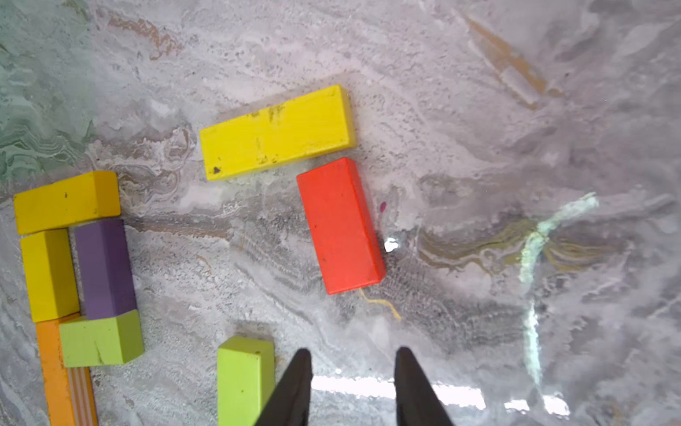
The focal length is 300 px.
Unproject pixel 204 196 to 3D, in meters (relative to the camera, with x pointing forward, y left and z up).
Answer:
(0.193, 0.086, 0.011)

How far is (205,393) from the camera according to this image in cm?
20.3

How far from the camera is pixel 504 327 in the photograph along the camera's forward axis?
0.14m

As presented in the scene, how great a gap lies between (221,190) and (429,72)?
0.449 ft

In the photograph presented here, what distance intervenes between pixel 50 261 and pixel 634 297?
350 mm

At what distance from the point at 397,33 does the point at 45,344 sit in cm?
31.5

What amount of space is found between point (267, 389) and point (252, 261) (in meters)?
0.07

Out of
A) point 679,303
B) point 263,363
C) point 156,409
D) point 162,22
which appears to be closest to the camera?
point 679,303

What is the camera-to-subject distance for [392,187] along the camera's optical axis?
0.501 ft

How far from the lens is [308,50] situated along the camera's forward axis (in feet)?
0.54

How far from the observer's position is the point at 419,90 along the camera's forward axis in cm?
14.5

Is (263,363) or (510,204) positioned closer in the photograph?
(510,204)

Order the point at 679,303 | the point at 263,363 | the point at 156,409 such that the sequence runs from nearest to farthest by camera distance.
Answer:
the point at 679,303 < the point at 263,363 < the point at 156,409

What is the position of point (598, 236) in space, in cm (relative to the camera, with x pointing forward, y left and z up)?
(12.5, -11.2, -0.9)

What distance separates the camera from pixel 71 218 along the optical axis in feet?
0.70

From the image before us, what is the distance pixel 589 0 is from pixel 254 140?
166mm

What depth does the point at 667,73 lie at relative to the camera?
0.11 metres

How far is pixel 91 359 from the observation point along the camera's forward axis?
0.704 feet

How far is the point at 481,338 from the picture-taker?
0.473 ft

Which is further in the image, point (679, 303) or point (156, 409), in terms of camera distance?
point (156, 409)

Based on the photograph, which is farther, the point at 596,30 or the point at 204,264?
the point at 204,264

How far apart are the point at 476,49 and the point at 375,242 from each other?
0.10m

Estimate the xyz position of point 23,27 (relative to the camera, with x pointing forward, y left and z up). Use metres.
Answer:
(0.242, 0.258, 0.141)
